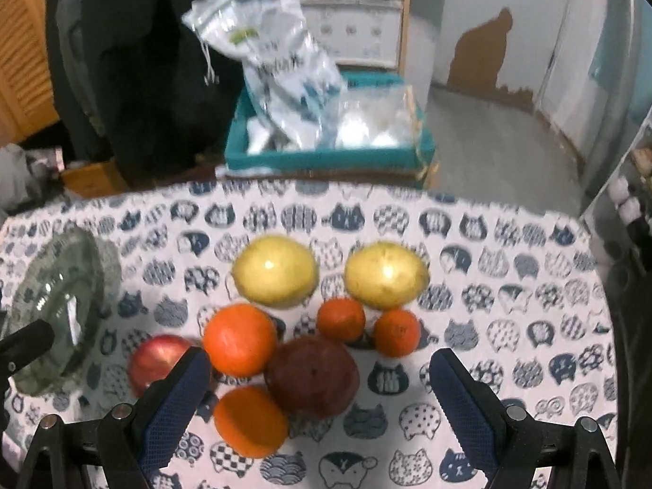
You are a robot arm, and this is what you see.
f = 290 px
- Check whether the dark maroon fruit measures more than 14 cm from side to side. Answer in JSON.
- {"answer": false}
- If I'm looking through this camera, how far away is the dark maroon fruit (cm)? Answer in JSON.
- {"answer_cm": 21.0}
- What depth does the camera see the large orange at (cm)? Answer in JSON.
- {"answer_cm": 22.7}
